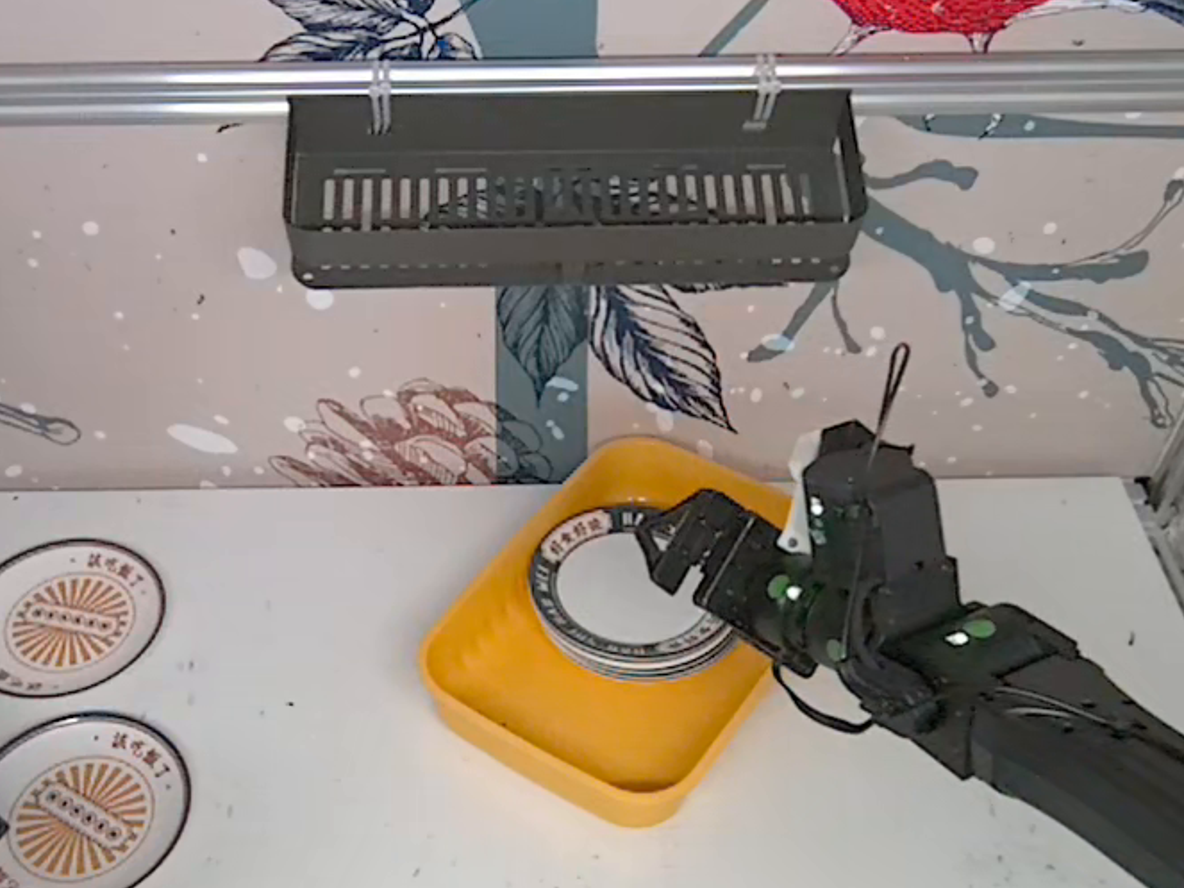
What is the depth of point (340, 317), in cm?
112.8
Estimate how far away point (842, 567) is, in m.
0.677
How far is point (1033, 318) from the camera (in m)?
1.129
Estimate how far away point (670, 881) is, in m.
0.977
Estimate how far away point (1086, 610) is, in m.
1.149
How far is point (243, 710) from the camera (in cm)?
107.6
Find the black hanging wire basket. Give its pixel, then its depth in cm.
(377, 192), 95.1 cm
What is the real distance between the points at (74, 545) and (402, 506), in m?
0.304
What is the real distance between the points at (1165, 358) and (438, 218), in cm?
66.2
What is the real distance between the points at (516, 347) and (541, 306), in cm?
4.5
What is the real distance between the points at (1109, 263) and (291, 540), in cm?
74.4
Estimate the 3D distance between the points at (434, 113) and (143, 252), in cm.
29.2
